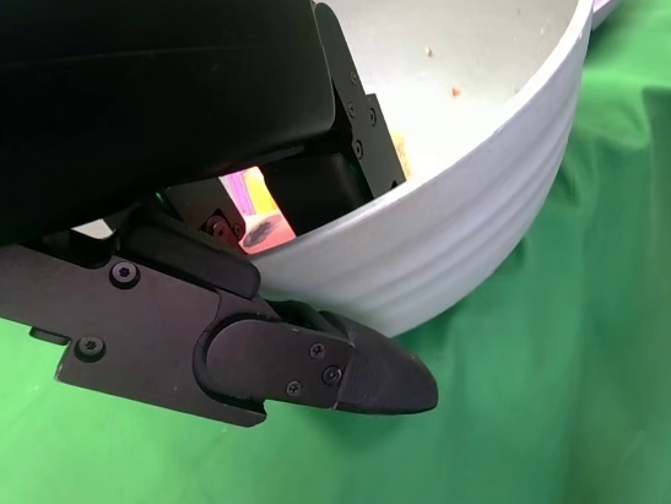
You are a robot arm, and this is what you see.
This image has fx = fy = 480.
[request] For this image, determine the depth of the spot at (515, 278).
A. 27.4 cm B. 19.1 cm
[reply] B.
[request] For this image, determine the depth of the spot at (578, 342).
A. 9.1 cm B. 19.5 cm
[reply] B.
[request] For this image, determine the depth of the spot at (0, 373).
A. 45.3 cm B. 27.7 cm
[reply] B.
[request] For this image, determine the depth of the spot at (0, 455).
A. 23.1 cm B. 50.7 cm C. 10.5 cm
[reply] A.
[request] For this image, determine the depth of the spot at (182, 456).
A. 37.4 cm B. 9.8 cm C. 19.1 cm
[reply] C.
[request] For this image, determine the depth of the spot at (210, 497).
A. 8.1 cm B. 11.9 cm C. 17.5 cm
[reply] C.
